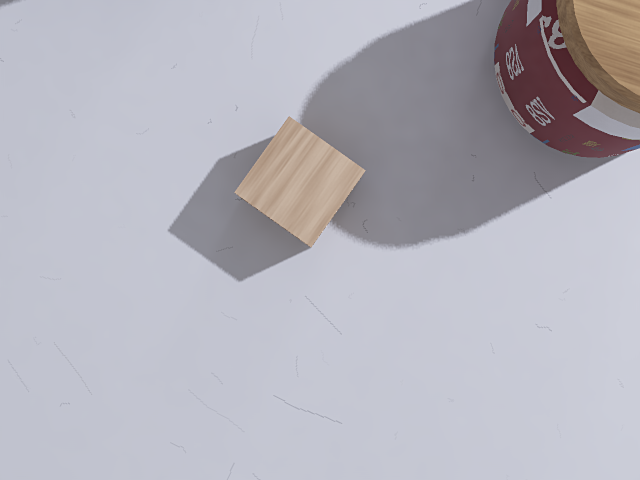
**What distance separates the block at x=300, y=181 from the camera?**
39.5 centimetres.

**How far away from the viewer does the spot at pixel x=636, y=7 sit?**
32.1 centimetres.

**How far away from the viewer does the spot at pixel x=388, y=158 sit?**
43.4 centimetres.

